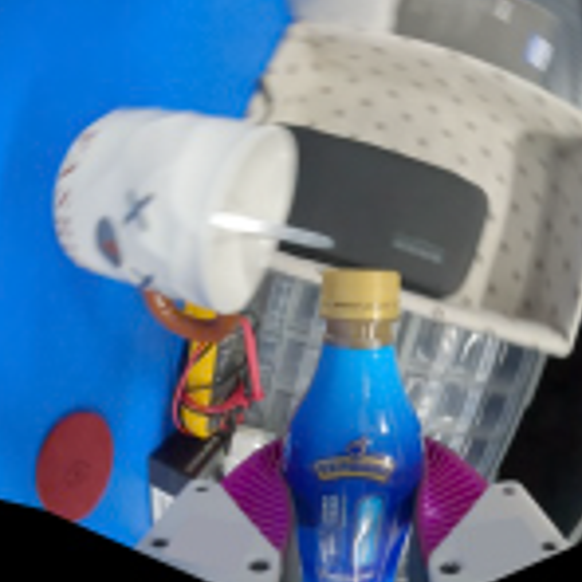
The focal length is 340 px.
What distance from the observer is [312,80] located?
34.7 centimetres

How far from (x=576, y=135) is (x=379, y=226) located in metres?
0.256

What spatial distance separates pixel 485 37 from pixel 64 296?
0.462 meters

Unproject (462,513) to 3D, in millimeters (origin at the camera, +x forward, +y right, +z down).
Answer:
(71, 44, 62)

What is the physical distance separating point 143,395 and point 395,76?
39.6 cm

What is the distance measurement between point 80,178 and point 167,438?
274mm

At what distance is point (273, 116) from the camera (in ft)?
1.037

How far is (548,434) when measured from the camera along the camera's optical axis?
0.331 metres

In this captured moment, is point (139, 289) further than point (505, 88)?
No

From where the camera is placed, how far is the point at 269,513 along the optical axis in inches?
3.24

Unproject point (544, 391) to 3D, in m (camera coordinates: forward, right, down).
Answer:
(0.385, 0.363, 0.149)

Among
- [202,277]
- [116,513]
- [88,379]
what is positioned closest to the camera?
[202,277]

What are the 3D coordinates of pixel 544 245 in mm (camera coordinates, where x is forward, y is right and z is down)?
(296, 271, -52)

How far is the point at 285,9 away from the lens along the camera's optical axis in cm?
24.6

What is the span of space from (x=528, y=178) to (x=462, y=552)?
1.258 ft

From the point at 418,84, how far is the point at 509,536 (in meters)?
0.394

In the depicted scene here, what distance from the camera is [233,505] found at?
0.279 ft

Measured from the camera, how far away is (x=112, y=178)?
0.110m

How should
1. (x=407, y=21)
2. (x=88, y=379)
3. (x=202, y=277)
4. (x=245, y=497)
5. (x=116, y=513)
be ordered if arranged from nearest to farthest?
(x=245, y=497), (x=202, y=277), (x=88, y=379), (x=116, y=513), (x=407, y=21)

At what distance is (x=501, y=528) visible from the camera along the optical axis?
59mm

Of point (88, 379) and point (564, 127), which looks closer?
point (88, 379)

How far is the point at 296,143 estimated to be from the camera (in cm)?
27.7

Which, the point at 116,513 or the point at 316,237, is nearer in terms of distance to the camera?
the point at 316,237
